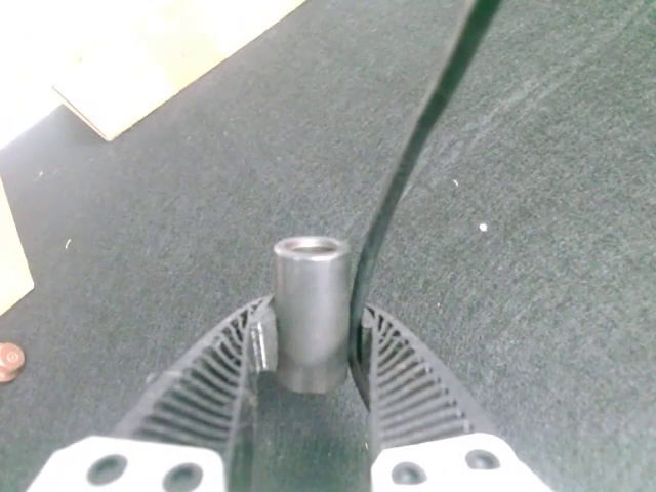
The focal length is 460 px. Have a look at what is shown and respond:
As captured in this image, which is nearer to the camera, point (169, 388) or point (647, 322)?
point (169, 388)

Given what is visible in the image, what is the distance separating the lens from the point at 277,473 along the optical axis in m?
0.173

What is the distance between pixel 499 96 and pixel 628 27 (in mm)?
59

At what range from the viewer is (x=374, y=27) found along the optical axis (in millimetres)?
269

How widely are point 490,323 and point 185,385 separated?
11.8cm

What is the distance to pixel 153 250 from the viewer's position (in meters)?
0.264

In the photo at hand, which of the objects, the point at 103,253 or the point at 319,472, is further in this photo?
the point at 103,253

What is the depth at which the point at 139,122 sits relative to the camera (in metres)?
0.329

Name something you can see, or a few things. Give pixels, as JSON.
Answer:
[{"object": "thin black cable", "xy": [420, 134]}, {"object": "held sleeve", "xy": [310, 271]}]

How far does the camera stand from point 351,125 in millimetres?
237

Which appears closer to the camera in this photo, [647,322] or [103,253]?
[647,322]

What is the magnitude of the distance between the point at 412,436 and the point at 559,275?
0.363ft

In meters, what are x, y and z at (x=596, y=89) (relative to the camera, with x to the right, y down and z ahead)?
(0.111, -0.061, 0.190)

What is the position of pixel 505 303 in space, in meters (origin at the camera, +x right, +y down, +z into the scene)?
(0.067, 0.024, 0.171)

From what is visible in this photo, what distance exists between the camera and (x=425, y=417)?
88mm

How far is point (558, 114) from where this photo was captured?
0.630 feet

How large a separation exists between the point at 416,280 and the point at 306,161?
0.088 m

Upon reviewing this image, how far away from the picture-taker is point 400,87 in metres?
0.236
